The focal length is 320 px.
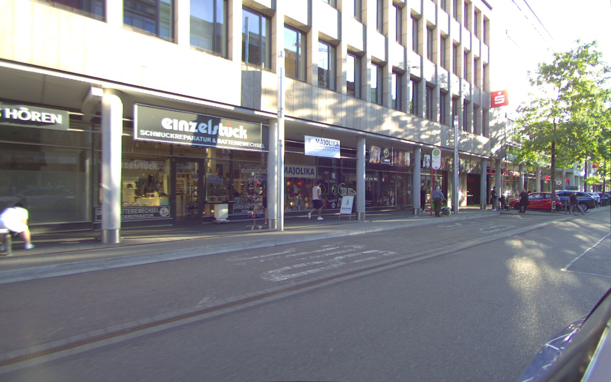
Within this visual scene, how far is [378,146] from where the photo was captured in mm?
15561

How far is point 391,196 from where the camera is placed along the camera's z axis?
21.7 m

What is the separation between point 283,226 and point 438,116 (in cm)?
1364

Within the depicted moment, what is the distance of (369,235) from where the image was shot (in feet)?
33.9

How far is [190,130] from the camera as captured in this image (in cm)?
944

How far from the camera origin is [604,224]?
13853 millimetres

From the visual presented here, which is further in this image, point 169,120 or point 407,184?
point 407,184

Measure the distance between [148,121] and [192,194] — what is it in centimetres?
726

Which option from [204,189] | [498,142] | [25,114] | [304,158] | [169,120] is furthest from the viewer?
[498,142]

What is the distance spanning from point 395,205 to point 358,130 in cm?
955

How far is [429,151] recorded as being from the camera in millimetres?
21060

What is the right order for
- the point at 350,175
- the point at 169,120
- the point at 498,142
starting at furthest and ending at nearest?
the point at 498,142
the point at 350,175
the point at 169,120

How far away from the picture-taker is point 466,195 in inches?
1150

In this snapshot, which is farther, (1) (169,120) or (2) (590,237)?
(2) (590,237)

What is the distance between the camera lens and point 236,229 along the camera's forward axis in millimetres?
10978

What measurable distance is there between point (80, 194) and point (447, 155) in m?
19.6

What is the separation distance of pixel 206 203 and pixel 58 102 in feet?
19.6

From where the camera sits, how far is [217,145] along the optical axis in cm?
1010

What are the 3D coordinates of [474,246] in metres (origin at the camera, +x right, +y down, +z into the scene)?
(4.74, 1.56, 8.65)

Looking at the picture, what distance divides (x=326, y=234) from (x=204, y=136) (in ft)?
15.7

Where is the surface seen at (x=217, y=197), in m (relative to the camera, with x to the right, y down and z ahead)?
(-3.58, 0.42, 13.43)

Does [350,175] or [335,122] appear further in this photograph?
[350,175]

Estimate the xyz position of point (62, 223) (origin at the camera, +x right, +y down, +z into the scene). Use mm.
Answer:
(-7545, 1089, 9957)
